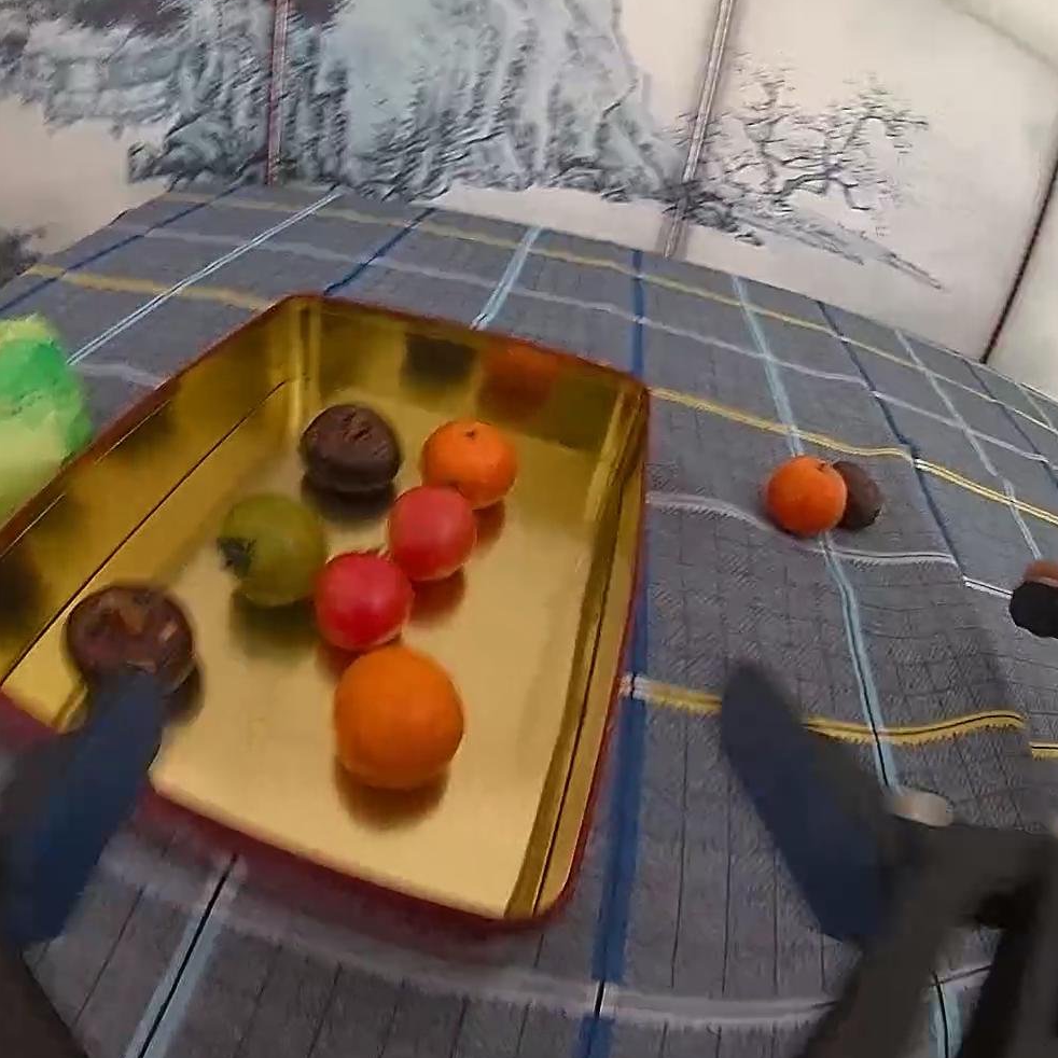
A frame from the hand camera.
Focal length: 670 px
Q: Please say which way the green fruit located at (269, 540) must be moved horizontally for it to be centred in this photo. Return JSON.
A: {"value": "right"}
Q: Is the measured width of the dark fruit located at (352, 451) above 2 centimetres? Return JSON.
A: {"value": true}
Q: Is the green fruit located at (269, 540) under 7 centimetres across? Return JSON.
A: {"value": true}
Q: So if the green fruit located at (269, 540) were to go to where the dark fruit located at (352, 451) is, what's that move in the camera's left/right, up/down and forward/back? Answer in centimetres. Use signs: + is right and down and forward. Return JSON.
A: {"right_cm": 1.9, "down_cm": -3.0, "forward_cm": 5.5}
